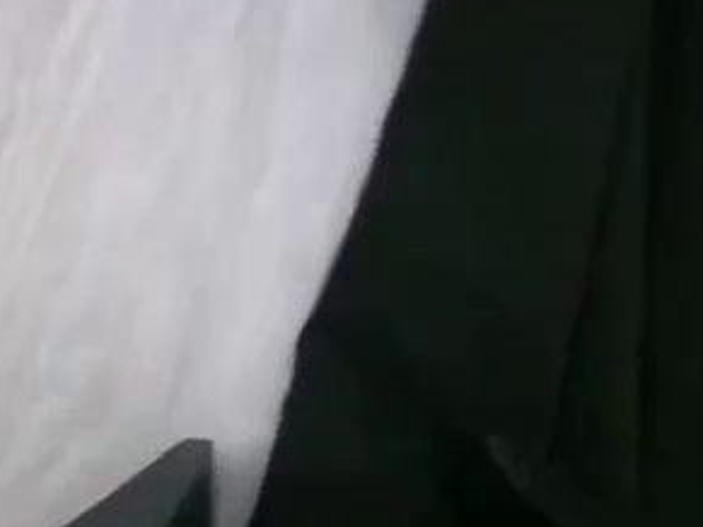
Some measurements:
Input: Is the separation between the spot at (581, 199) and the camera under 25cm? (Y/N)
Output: Y
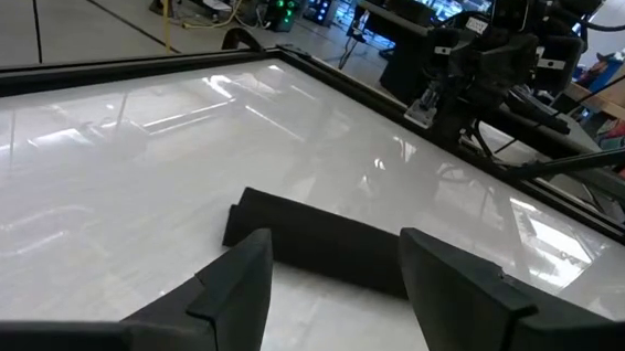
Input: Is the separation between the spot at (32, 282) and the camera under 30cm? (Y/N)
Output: Y
